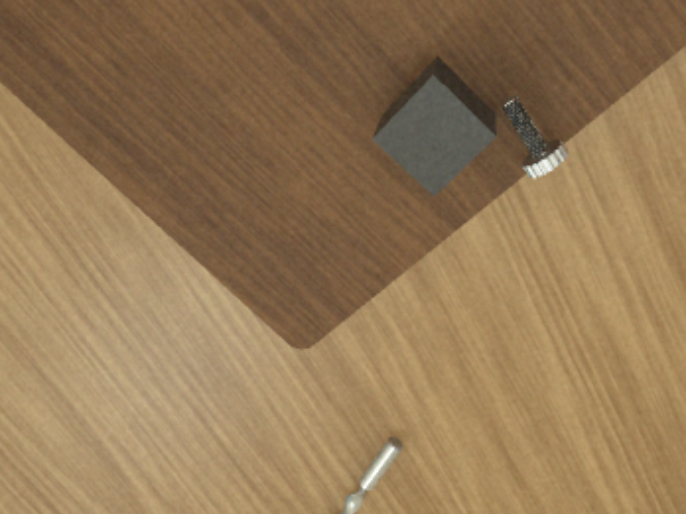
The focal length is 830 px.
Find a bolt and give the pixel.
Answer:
(535, 140)

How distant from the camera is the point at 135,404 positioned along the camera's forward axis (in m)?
0.55

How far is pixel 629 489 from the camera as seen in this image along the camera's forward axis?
20.46 inches

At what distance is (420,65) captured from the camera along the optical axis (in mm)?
426

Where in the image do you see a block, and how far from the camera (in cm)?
(436, 127), 39.4 cm

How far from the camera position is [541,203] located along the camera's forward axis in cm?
44.8

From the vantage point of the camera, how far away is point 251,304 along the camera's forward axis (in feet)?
1.64

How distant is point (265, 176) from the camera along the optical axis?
464 mm
